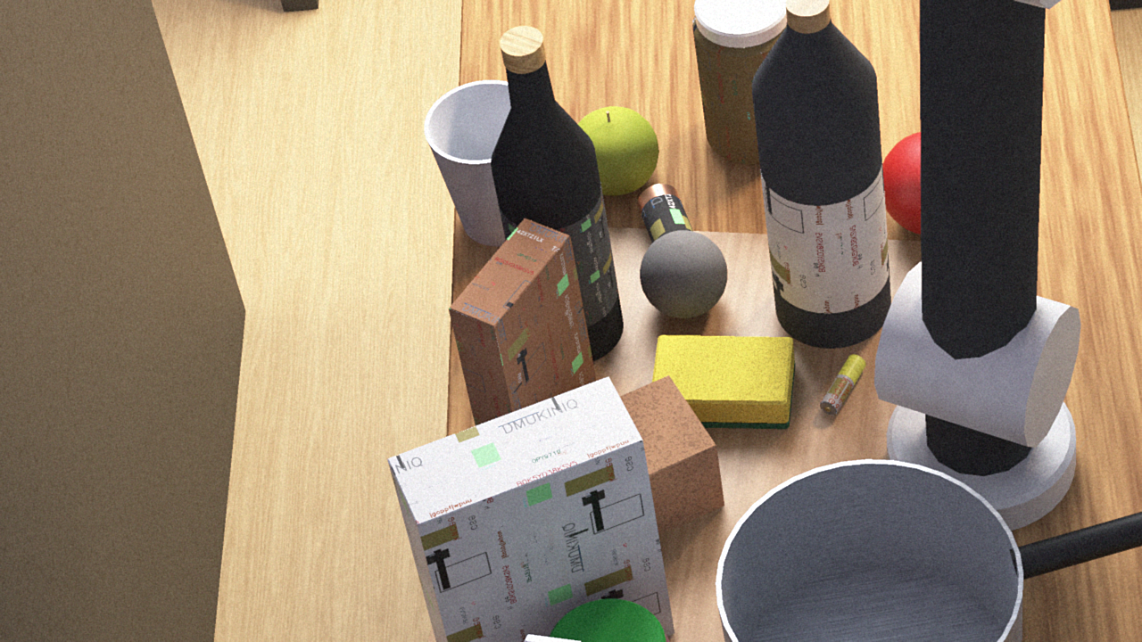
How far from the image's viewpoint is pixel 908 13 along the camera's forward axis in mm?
2473

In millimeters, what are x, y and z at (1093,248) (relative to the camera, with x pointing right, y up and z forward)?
(398, 55, 2275)

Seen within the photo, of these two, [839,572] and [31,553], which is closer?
[839,572]

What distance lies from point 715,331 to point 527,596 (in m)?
0.35

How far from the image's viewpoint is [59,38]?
251.0cm

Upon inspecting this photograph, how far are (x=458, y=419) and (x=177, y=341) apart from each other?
690 millimetres

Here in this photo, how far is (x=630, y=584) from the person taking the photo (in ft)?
6.64

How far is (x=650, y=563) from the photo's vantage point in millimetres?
2017

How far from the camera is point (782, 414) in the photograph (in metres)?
2.18

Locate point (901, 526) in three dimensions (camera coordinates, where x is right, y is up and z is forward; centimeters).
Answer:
(22.8, -14.2, 205.9)

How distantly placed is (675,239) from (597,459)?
0.36 meters

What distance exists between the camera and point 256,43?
348.4 cm

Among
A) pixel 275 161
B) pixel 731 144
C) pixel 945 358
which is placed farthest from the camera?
pixel 275 161

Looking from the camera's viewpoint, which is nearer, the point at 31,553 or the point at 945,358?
the point at 945,358

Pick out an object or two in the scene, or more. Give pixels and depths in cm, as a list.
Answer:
- bottle [823,181]: 210.7 cm
- box [523,325]: 208.7 cm

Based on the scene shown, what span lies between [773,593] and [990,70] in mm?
435

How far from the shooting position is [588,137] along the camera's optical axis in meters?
2.15

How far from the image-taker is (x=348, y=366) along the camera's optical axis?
3.13 m
